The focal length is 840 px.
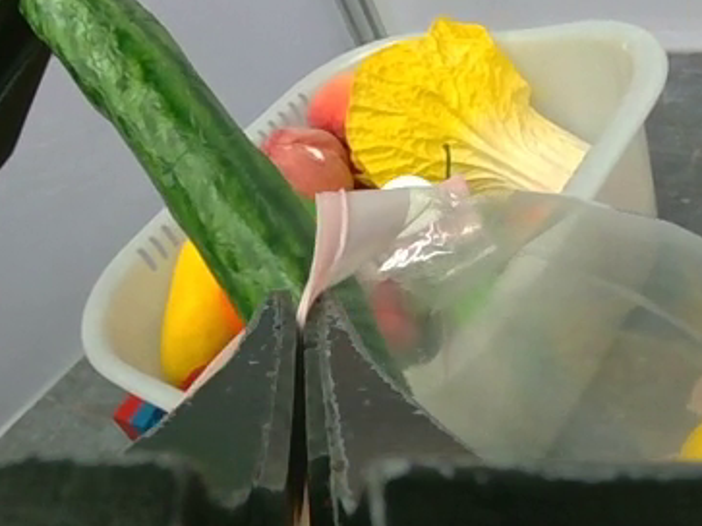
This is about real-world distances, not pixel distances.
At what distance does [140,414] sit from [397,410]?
1.803 ft

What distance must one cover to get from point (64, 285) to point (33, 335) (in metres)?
0.056

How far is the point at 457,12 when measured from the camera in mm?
912

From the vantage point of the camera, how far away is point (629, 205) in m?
0.464

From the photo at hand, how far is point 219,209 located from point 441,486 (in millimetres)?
173

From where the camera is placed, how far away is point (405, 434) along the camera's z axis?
86mm

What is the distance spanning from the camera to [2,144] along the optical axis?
26.0 centimetres

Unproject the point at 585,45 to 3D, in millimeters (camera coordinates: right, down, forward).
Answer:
(147, -138, 527)

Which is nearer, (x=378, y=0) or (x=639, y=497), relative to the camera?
(x=639, y=497)

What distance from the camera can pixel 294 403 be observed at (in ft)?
0.323

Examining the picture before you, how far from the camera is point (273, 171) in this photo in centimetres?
21.7

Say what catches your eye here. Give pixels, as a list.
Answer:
- pink zipper strip (331, 240)

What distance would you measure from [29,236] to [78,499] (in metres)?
0.805

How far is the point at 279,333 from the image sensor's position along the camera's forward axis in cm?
11.9

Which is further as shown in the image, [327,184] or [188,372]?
[327,184]

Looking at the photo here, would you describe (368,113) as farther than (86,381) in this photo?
No

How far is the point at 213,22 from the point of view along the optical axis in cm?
87.4

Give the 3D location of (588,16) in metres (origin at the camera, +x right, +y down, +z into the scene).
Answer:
(0.229, -0.239, 0.804)
